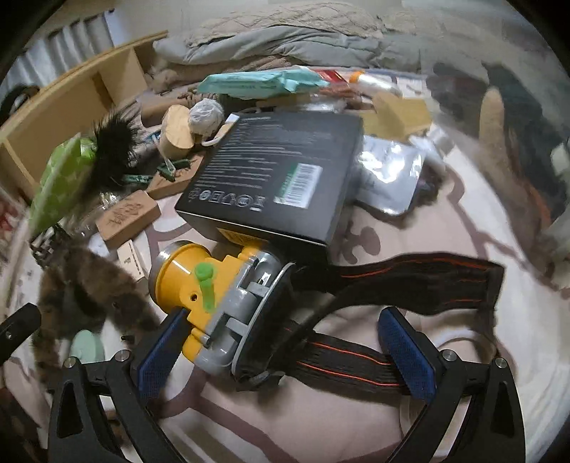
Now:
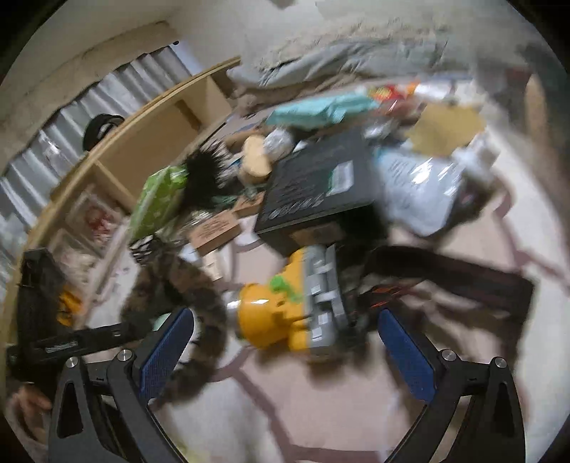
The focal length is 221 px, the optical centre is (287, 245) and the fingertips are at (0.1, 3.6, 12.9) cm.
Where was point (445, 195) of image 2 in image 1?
[409, 179]
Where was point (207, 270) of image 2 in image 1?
[125, 268]
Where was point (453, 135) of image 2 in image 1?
[409, 123]
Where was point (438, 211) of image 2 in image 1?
[402, 193]
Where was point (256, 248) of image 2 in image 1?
[182, 234]
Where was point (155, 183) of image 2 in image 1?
[61, 157]
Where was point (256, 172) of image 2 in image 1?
[180, 144]
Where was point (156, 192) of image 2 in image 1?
[61, 168]
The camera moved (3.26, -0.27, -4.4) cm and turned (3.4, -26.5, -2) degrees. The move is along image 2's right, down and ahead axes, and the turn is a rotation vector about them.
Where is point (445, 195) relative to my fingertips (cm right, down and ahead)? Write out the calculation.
Match in image 1: (409, 179)
Lens distortion: large, but it mostly cancels out here
Corrected for the turn = (409, 179) rotated by (-3.4, 26.5, 2) degrees = (605, 171)
Disparity in x = 605 - 445 = 160 px
Pixels from centre = 605 - 287 = 318 px
Depth = (focal length * move right - pixels from centre * move ahead) / disparity = (221 * 3.26 - 318 * (-4.4)) / 160 = (720.46 - (-1399.2)) / 160 = 2119.66 / 160 = 13.2 cm
Right of the camera ~ 11.9 cm
Down from the camera ~ -3.8 cm
From the fingertips = (right, down, depth) - fingertips = (11.9, -3.8, 13.2) - (0.1, 3.6, 12.9) = (11.8, -7.4, 0.3) cm
Between the fingers? no
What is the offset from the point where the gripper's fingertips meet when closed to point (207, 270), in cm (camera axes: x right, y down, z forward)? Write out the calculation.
Match in image 1: (125, 268)
Lens distortion: too large to triangulate
Depth ~ 25.2 cm
Right of the camera ~ -9.7 cm
Down from the camera ~ 3.1 cm
From the fingertips = (right, down, depth) - fingertips = (-9.7, 3.1, 25.2) - (0.1, 3.6, 12.9) = (-9.8, -0.5, 12.3) cm
Between the fingers? no
